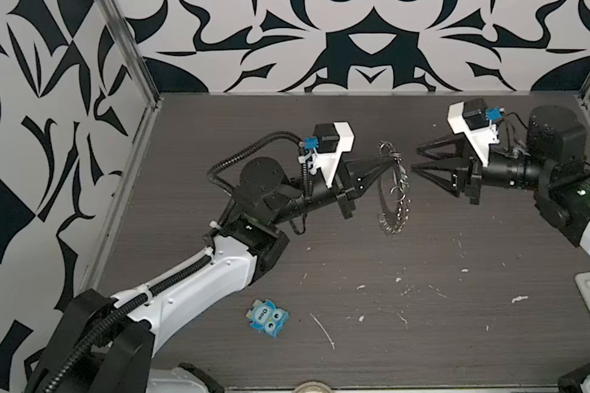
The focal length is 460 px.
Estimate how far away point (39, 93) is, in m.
0.837
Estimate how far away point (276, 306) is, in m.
0.862
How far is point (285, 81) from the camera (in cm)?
124.1
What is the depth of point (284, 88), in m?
1.264
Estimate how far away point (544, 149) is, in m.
0.585
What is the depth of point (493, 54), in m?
1.187
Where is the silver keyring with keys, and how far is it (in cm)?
(417, 233), 97.3 cm
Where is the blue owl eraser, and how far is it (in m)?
(265, 316), 0.850 m
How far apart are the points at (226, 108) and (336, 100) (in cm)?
29.7
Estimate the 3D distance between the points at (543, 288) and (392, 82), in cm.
62.9
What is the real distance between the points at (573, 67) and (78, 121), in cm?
119.9
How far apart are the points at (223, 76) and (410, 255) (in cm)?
67.4
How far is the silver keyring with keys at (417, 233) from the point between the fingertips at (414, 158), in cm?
33.4
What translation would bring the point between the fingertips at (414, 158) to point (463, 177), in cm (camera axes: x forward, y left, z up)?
-5.9, -6.0, -2.3
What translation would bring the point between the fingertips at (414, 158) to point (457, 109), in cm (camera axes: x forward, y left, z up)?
-8.0, -4.7, 6.9
